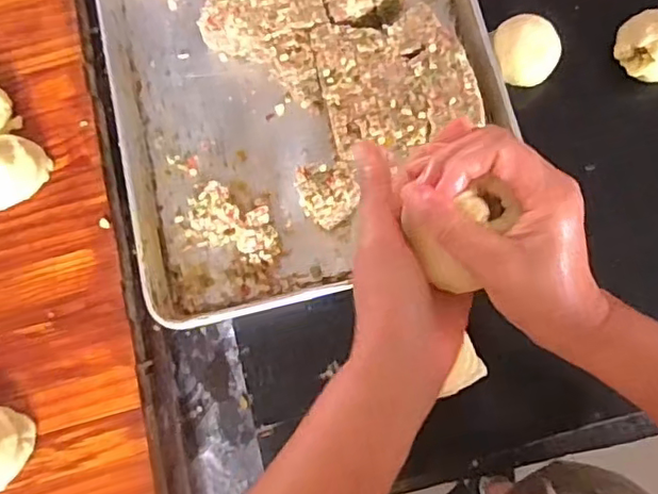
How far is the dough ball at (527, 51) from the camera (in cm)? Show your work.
Endpoints: (527, 14), (527, 89)
Physical size ≈ 8.2 cm
Size in the image = 89 − 14 = 75 px
Focal length ≈ 620 px
Distance = focal length × physical size / size in the image = 620 × 8.2 / 75 = 67.8 cm
